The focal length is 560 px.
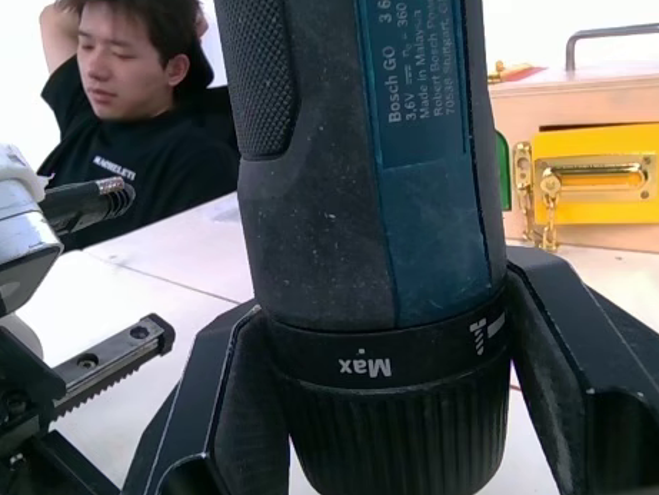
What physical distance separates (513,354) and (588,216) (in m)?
0.362

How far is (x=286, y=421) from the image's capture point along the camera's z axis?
0.289ft

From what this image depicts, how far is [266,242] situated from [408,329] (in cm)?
2.2

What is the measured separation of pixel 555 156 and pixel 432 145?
37.1 cm

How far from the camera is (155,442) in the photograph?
0.214 ft

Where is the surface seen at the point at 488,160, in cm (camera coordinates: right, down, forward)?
(2.1, -1.2, 7.5)

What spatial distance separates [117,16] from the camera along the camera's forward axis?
868mm

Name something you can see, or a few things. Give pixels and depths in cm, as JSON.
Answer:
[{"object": "seated person", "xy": [137, 95], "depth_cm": 90.7}]

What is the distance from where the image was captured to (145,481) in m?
0.061

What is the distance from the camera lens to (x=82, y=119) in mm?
937

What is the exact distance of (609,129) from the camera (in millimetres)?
382

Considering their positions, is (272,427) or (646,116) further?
(646,116)

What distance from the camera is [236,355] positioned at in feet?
0.251

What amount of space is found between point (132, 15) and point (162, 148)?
0.208 m

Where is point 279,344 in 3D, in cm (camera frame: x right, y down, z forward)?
(-0.7, 1.4, 8.1)

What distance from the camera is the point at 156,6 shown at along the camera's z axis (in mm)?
876

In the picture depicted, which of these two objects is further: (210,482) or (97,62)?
(97,62)

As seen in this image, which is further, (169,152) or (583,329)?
(169,152)
